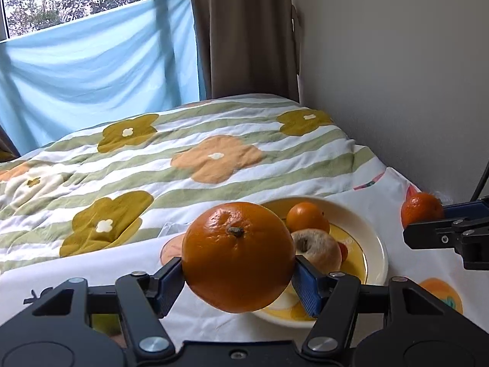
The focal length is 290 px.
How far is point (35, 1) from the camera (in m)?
0.986
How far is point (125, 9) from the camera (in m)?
1.167
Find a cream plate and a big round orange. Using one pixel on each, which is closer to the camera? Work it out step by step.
Cream plate: pixel (367, 259), depth ~ 32.1 cm
Big round orange: pixel (238, 249), depth ~ 12.4 cm
Comparison: 12.4 < 32.1
Closer to the camera: big round orange
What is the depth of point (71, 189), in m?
0.870
